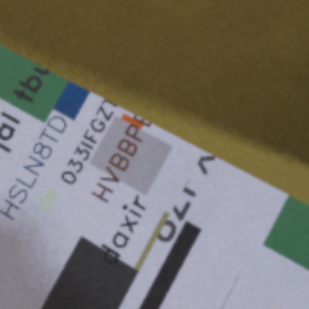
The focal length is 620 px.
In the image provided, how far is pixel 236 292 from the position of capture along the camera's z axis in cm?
14.2

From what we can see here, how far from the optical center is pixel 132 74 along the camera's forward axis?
174 mm

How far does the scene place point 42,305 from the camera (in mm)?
150

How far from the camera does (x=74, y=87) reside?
15.7 centimetres
